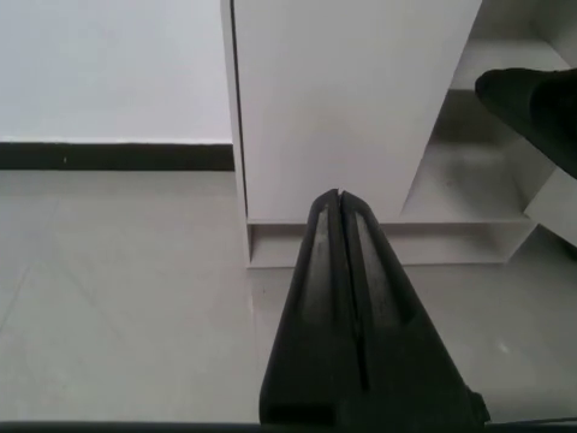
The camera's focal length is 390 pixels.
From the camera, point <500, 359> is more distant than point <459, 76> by 12.9 cm.
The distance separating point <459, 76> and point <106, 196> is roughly 72.8 cm.
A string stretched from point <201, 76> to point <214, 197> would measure 25.3 cm.
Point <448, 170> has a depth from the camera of 77.6 cm.
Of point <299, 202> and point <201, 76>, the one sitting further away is point <201, 76>.
